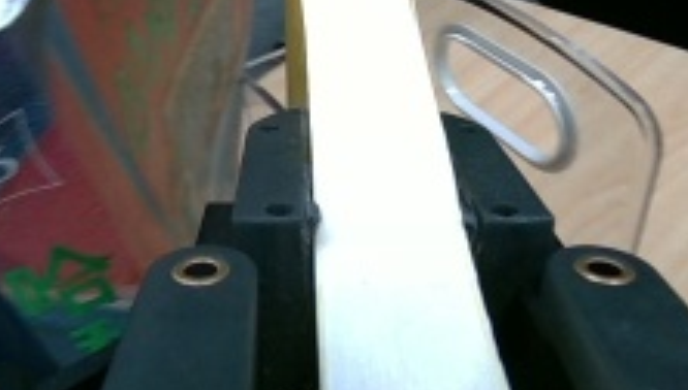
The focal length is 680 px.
depth difference (the spot at pixel (643, 190) farther than the spot at pixel (429, 366)) ... 292 mm
spatial distance the spot at pixel (429, 366) to the spot at pixel (271, 242) ... 24 mm
front-most of the spot at pixel (565, 131), the spot at pixel (202, 379) ... the spot at pixel (202, 379)
